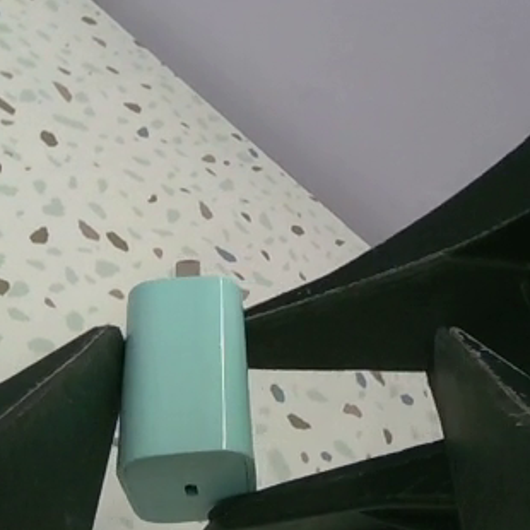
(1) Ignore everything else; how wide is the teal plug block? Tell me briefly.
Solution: 0.025 m or so.
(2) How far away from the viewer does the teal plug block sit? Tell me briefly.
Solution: Maybe 0.127 m.
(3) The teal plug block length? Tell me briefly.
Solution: Looks like 0.056 m.
